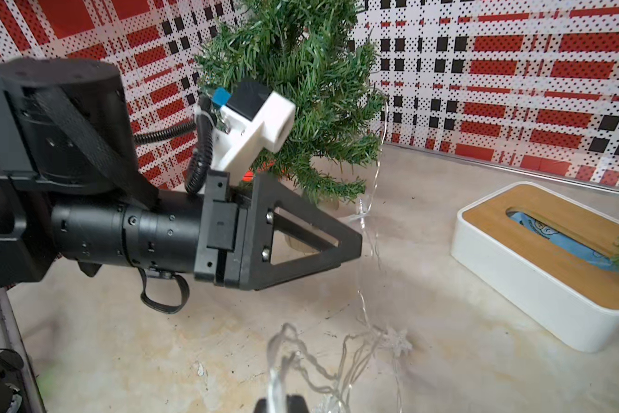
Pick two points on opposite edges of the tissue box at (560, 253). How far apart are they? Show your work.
Physical size ~ 13.7 cm
Endpoints: (519, 307), (593, 210)
Size in pixels = sqrt((593 - 519)**2 + (307 - 210)**2) = 122 px
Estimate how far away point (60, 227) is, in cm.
20.3
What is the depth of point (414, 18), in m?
0.56
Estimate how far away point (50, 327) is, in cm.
47.3
